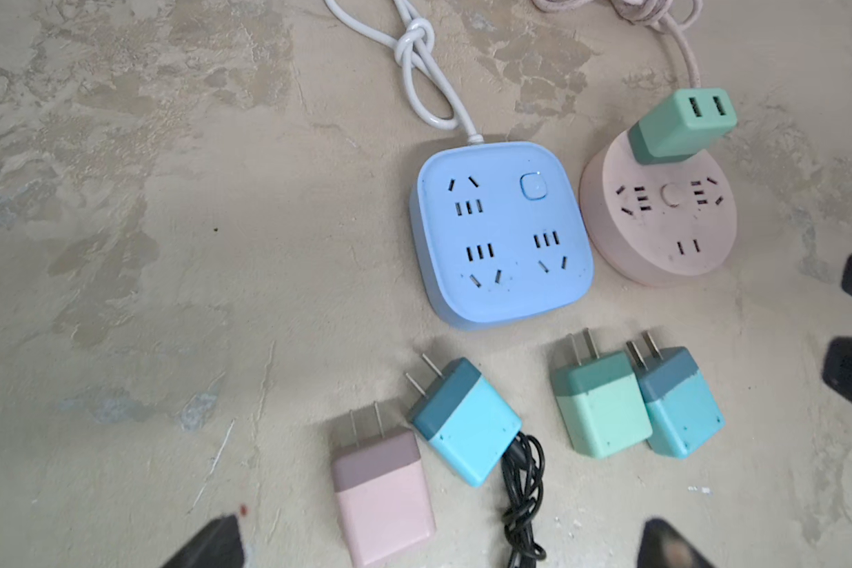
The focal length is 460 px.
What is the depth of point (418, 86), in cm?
31.4
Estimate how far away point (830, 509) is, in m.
0.292
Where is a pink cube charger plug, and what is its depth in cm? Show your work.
Position in the image: (381, 501)
Edge pixels: (337, 496), (424, 475)
Span in the image = √((424 - 337)² + (496 - 475)²) = 89 px
Actual span ≈ 4.0 cm
Distance = focal length × actual span / span in the image = 460 × 4.0 / 89 = 20.7 cm
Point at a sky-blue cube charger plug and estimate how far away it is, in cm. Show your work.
Position in the image: (467, 423)
Edge pixels: (427, 443), (488, 382)
Span in the image = √((488 - 427)² + (443 - 382)²) = 86 px
Actual span ≈ 4.1 cm
Distance = focal length × actual span / span in the image = 460 × 4.1 / 86 = 21.9 cm
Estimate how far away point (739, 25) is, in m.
0.423
